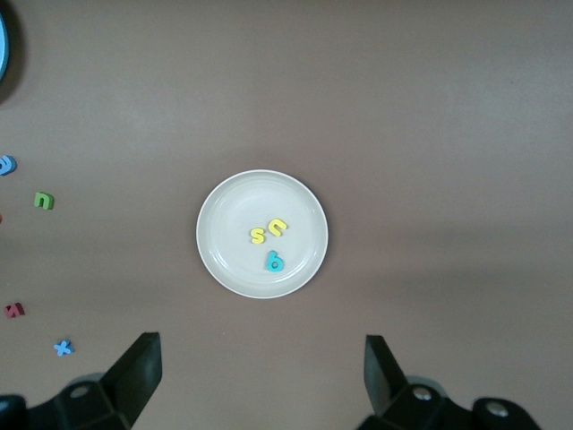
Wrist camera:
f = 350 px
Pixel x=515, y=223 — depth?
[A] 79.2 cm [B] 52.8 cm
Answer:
[B]
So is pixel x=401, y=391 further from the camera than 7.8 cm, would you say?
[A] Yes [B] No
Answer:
[A]
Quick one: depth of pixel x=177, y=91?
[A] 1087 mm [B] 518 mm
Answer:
[B]
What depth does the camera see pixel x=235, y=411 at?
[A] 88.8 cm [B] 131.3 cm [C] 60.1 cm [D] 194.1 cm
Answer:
[C]
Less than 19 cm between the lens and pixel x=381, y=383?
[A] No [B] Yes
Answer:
[B]
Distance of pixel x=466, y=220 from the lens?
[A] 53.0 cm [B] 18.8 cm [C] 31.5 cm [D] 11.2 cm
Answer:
[A]
